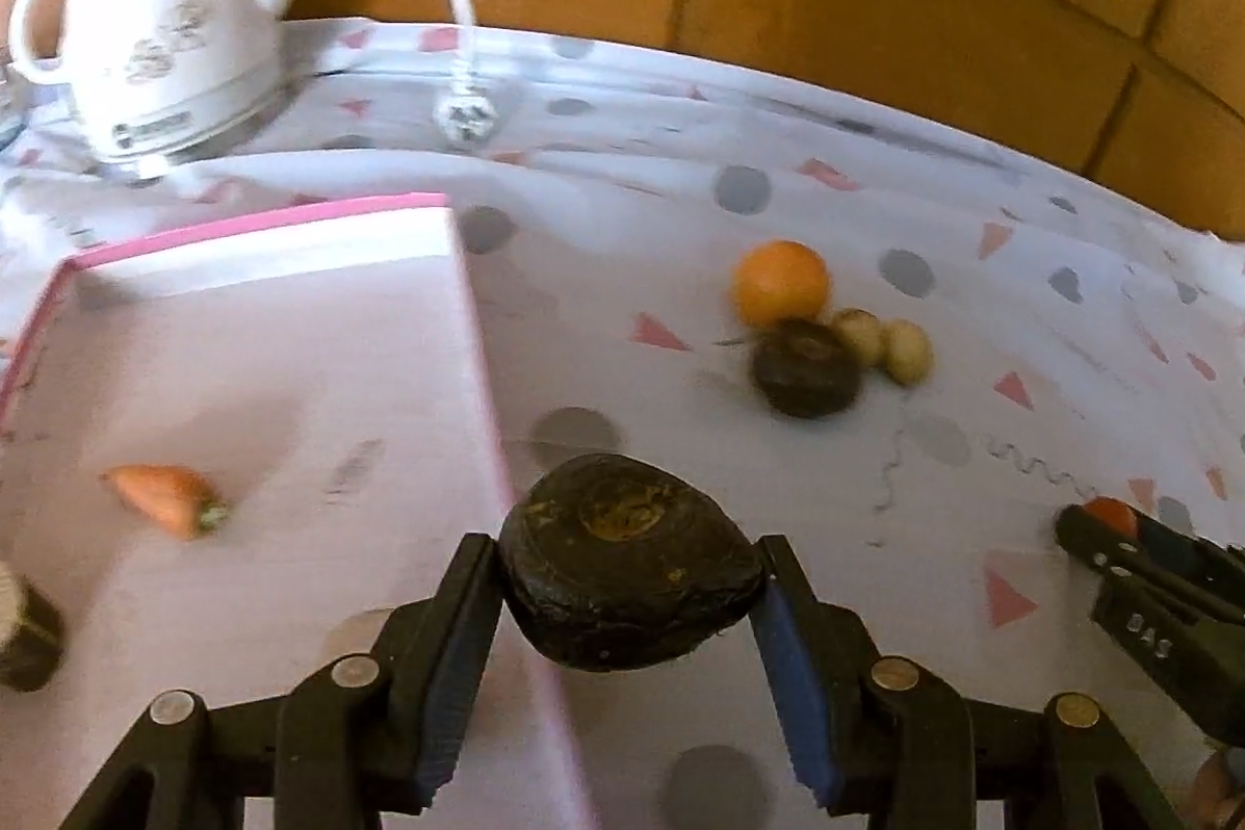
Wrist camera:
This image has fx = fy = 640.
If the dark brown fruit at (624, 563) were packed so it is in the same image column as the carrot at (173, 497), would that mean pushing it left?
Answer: yes
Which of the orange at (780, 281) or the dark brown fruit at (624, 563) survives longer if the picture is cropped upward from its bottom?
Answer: the orange
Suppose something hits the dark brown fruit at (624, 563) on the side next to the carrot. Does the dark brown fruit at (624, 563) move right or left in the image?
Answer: right
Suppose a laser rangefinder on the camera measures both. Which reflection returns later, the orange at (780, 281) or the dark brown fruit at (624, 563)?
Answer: the orange
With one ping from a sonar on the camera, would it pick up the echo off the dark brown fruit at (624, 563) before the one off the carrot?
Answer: yes
